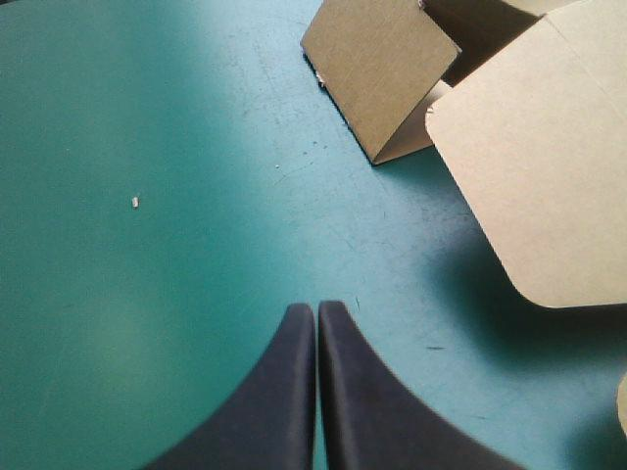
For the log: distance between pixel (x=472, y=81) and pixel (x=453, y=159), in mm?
42 mm.

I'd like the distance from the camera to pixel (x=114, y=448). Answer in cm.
26.7 cm.

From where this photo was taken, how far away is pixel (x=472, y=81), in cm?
25.6 cm.

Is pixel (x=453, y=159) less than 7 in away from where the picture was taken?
No.

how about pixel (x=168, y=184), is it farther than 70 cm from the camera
No.

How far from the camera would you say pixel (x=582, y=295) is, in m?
0.207 m.

